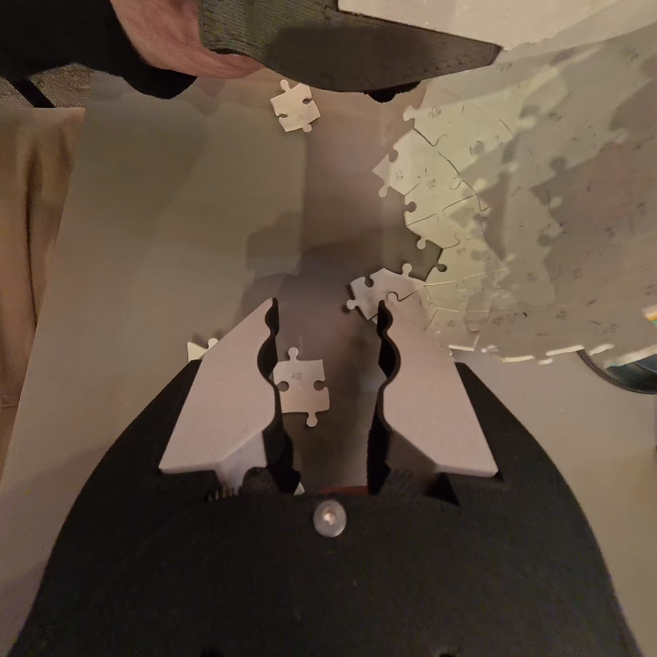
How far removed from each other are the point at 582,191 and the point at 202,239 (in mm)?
193

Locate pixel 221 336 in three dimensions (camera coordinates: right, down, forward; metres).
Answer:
(-0.059, 0.004, 0.152)

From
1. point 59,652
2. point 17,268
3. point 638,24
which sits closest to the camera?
point 59,652

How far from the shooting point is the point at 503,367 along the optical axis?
0.159 metres

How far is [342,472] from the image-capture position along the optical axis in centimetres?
14.3

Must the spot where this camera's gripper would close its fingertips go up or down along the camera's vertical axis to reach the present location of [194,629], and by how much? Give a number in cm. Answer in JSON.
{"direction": "down", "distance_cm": 5.6}

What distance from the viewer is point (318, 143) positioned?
178mm

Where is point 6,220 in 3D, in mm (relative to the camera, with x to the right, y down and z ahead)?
(-190, -64, 163)

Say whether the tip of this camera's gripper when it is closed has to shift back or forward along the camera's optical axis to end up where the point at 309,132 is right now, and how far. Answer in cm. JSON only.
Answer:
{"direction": "forward", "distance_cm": 2.6}

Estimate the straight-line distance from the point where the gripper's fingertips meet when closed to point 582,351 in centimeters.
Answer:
15.1

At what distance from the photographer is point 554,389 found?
158mm

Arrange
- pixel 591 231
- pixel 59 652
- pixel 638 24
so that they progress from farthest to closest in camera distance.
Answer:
pixel 591 231 → pixel 638 24 → pixel 59 652

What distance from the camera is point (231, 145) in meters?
0.174

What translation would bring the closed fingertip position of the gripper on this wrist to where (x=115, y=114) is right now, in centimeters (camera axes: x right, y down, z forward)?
(-13.3, -11.8, 1.9)

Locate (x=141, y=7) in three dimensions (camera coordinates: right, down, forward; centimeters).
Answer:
(-6.0, -10.4, 8.9)

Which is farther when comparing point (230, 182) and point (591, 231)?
point (230, 182)

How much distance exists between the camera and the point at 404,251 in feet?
0.551

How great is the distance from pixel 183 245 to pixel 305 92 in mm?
129

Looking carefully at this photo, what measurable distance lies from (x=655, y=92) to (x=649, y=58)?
11mm

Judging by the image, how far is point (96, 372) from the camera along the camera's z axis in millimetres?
145

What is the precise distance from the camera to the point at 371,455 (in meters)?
0.145

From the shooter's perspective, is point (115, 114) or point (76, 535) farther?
point (115, 114)

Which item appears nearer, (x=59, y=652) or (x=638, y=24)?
(x=59, y=652)

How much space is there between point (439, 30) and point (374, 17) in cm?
1.5

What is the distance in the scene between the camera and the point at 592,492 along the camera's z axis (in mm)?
148

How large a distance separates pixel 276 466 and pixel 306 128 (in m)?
0.202

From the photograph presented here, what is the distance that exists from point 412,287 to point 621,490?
0.157 meters
